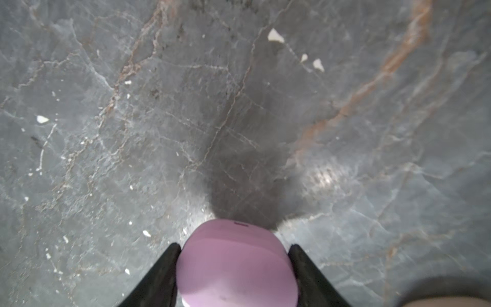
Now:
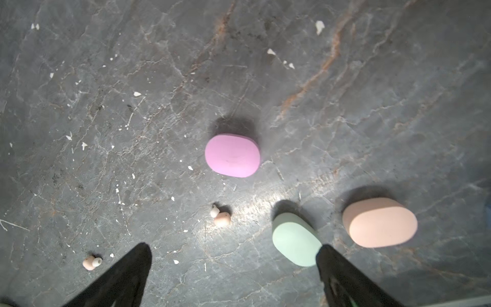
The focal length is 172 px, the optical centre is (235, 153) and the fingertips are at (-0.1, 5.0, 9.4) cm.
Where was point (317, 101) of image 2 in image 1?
[368, 134]
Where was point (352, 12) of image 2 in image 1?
out of view
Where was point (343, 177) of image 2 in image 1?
[404, 261]
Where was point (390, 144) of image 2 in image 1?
out of view
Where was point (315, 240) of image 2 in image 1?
out of view
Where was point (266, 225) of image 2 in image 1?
out of view
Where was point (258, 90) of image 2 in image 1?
[252, 113]
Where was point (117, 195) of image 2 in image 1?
[50, 262]
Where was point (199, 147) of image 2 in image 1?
[156, 205]
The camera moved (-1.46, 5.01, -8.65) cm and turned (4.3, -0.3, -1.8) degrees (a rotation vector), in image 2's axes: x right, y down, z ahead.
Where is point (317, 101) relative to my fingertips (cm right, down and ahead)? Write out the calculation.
In image 1: (368, 134)
Lens distortion: small
Without the rotation = (368, 134) rotated by (-4.3, 0.3, 1.8) degrees = (369, 151)
Shift in x = 369 - 317 = 52 px
Pixels from centre = 369 - 235 = 134 px
Depth = (focal length · move right - pixels from centre · move ahead) / shift = (172 · (-1.46) - 134 · (-8.65)) / 52 = (-251.12 - (-1159.1)) / 52 = 907.98 / 52 = 17.5 cm
Right of the camera ≈ 8.4 cm
Down from the camera ≈ -5.1 cm
Offset = (right, down, depth) - fingertips = (8.4, -5.1, 17.5) - (-0.1, 5.0, 9.4) = (8.5, -10.1, 8.1) cm
Would the fingertips close on that exact spot? no
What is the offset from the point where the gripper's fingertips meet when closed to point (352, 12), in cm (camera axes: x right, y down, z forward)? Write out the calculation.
In image 1: out of view, so can't triangulate
Estimated depth ≈ 15.6 cm
Right of the camera ≈ 10.7 cm
Down from the camera ≈ -12.1 cm
Offset = (right, down, depth) - fingertips = (10.7, -12.1, 15.6) - (-0.1, 5.0, 9.4) = (10.8, -17.1, 6.2) cm
Would the fingertips close on that exact spot? no
